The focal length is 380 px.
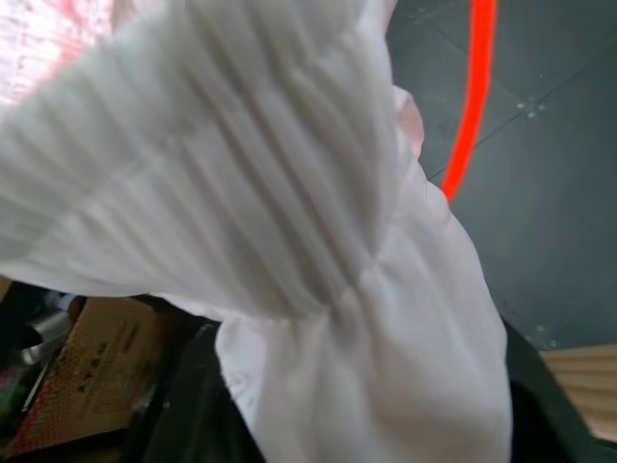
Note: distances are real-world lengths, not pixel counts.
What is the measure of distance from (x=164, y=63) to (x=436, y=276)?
0.063m

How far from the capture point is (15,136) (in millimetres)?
69

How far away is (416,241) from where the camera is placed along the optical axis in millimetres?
64

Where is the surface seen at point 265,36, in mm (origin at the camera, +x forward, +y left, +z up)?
(69, 7, 36)

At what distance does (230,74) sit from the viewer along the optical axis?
73 mm

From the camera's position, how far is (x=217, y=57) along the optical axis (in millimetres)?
72

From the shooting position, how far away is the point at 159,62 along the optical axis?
72 mm

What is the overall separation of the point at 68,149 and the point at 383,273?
0.206ft

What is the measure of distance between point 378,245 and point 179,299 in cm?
3.8

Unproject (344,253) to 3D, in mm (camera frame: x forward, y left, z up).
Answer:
(63, -7, -4)

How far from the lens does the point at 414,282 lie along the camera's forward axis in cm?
6.1

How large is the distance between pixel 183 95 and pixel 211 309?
41 millimetres

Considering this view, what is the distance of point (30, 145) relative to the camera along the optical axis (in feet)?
0.229

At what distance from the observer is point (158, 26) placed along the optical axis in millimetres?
70

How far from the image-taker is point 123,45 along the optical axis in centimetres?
6.9

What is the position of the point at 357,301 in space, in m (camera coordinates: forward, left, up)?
(0.061, -0.009, -0.011)

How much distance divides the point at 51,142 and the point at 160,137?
20 millimetres
